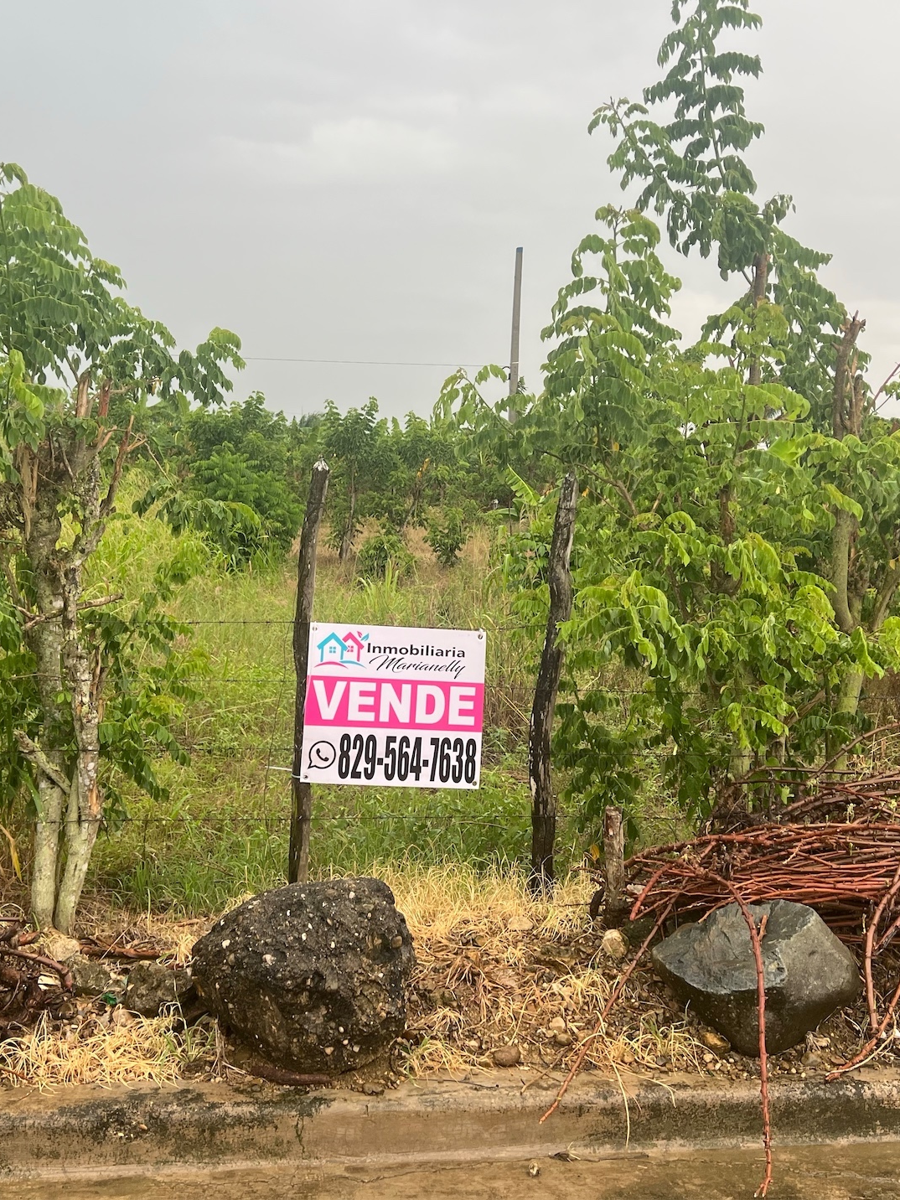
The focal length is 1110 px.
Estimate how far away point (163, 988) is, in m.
3.764
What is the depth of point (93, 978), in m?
3.863
